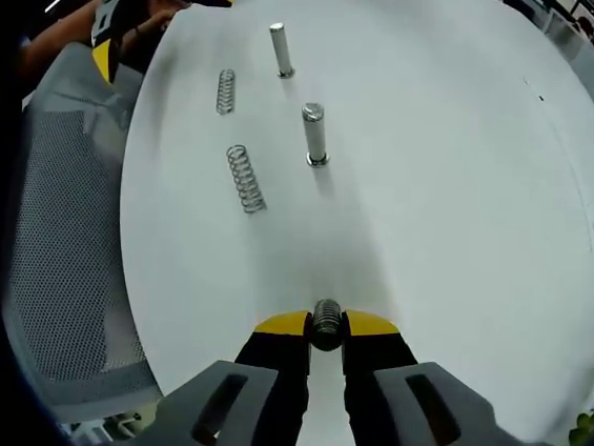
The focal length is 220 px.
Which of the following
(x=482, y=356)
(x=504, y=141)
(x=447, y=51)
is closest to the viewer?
(x=482, y=356)

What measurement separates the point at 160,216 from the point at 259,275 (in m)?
0.106

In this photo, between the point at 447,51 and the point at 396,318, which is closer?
the point at 396,318

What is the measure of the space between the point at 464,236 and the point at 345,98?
0.486ft

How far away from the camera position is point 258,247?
6.02 inches

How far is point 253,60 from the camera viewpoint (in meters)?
0.191

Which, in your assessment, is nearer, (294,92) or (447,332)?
(447,332)

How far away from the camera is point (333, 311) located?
119 millimetres

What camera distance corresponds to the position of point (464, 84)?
15.3 centimetres

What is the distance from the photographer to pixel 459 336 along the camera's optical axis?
11.8cm

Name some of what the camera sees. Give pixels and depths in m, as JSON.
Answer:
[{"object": "spring", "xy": [327, 324], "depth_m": 0.103}]

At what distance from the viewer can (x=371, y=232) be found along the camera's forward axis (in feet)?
0.470

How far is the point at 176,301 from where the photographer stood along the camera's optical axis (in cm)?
15.5

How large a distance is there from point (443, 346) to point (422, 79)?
239mm

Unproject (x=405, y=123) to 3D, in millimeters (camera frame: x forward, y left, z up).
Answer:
(154, -87, 82)

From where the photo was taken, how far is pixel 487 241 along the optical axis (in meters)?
0.127

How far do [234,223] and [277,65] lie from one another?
0.531 ft

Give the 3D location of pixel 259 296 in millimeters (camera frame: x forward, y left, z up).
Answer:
(147, 27, -50)
